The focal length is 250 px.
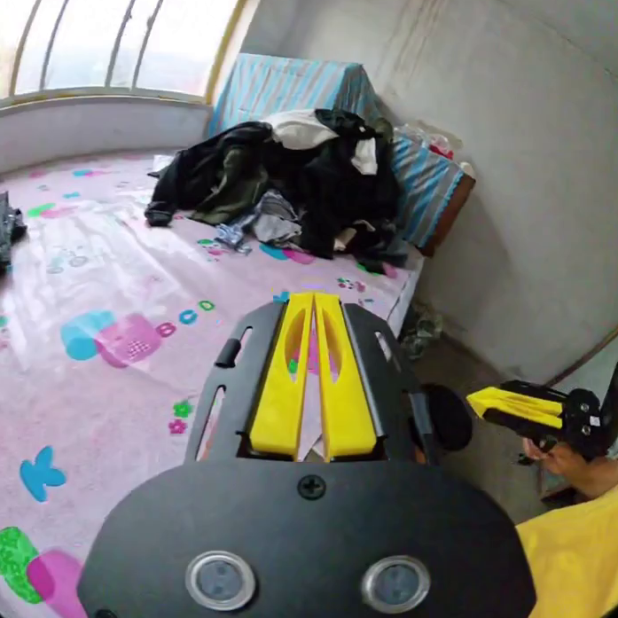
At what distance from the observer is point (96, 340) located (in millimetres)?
448

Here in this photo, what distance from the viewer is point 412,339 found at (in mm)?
2072

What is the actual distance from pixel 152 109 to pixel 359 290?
7.530 feet

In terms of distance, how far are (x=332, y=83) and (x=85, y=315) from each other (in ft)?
6.774

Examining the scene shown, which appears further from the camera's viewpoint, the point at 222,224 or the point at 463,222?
the point at 463,222

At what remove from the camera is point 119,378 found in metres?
0.420

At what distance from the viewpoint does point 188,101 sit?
1670mm

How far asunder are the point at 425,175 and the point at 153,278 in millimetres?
1768

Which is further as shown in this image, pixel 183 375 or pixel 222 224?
pixel 222 224

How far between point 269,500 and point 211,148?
4.355 feet

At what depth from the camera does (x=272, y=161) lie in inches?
41.55

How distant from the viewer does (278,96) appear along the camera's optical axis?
1604mm

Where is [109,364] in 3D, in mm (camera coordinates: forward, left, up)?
(428, 430, -125)

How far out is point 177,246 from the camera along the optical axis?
31.96 inches

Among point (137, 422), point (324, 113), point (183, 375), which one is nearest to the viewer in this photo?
point (137, 422)

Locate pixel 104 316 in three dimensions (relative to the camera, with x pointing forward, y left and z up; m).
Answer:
(0.499, 0.514, -0.025)

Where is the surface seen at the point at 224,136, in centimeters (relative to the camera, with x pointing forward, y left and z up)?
(97.2, 39.9, 82.0)

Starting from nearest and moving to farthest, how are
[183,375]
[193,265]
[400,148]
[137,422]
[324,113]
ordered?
[137,422]
[183,375]
[193,265]
[324,113]
[400,148]

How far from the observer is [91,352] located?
424 mm

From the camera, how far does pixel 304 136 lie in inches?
43.09

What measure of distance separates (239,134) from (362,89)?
1212 mm

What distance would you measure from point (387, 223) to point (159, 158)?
1.682 m

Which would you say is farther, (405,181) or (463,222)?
(463,222)
